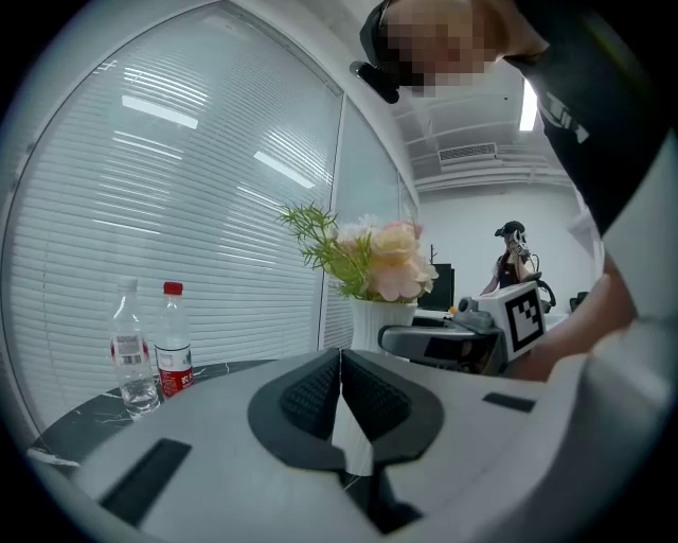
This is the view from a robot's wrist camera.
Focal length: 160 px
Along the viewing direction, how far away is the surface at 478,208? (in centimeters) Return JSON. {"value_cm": 205.0}
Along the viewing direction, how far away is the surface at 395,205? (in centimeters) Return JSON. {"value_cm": 154.0}
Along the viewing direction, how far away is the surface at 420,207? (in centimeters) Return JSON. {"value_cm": 262.5}
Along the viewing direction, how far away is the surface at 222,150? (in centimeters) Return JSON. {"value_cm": 36.4}
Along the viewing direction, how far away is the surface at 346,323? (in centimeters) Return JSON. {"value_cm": 87.1}
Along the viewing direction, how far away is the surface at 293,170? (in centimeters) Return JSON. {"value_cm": 59.0}
